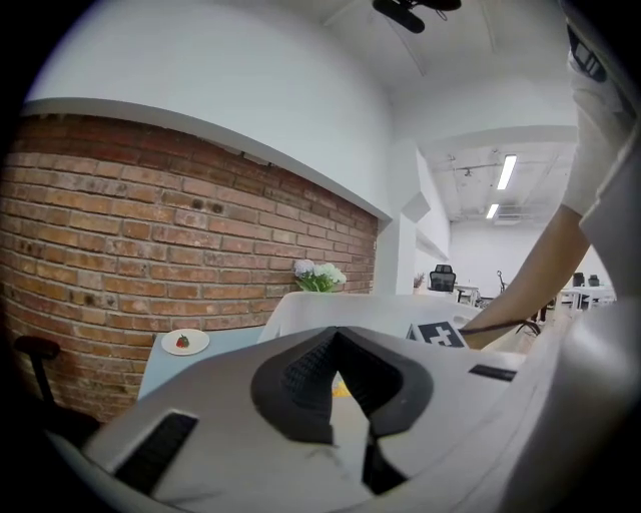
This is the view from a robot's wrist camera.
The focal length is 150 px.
What depth would a depth sensor at the camera report for the spot at (428, 255) (millimeters)? Answer in a sentence.
=> The estimated depth of the spot at (428, 255) from the camera is 2506 mm.
What depth would a depth sensor at the camera report for the spot at (328, 331) (millimeters)? Answer in a sentence.
=> The estimated depth of the spot at (328, 331) from the camera is 97 mm.
What depth would a depth sensor at the camera report for the spot at (394, 199) (millimeters)? Answer in a sentence.
=> The estimated depth of the spot at (394, 199) from the camera is 1080 mm.
